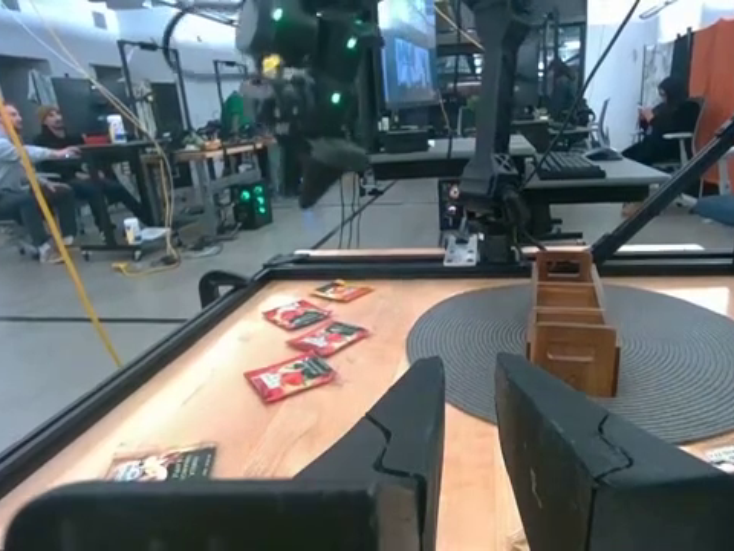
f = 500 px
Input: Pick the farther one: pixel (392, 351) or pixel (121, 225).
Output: Pixel (121, 225)
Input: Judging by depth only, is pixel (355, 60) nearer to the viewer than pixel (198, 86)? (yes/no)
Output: Yes
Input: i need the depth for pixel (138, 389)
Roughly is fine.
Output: Approximately 20 inches
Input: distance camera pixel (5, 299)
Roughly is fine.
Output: Approximately 146 inches
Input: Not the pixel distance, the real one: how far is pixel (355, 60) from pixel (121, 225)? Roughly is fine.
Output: Approximately 181 inches
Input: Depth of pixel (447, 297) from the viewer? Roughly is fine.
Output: Approximately 27 inches
